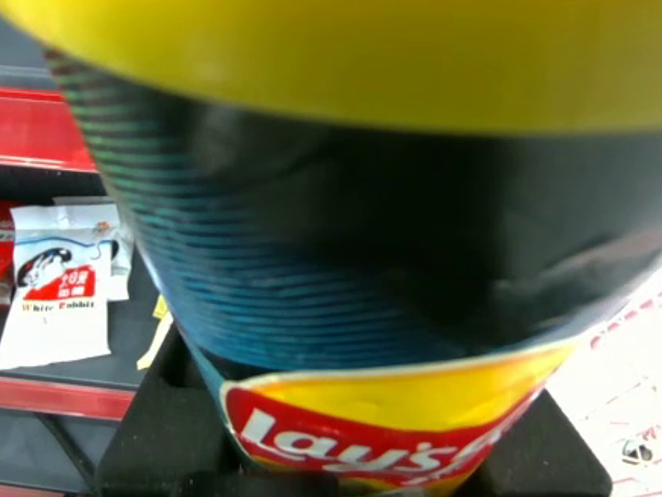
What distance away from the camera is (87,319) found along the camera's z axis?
0.592 metres

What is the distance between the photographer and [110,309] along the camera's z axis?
2.050 feet

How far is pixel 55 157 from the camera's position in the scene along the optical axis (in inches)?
9.93

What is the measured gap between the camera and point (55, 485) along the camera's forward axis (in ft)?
2.837

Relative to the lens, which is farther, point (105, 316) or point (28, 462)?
point (28, 462)

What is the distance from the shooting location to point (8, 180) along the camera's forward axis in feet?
2.315

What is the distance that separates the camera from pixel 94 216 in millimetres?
655

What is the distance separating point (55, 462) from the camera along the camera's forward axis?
880mm

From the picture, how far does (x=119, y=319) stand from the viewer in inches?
24.34

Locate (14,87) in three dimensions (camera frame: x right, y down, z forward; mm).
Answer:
(-163, -83, 242)

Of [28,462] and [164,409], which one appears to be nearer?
[164,409]

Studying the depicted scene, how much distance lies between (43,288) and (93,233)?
0.314ft

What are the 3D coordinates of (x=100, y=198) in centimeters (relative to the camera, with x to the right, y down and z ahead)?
(-32.7, -7.1, 67.8)

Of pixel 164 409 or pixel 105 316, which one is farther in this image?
pixel 105 316

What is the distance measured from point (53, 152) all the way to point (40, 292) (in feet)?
1.373

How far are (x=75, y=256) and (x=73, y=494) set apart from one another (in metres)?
0.522
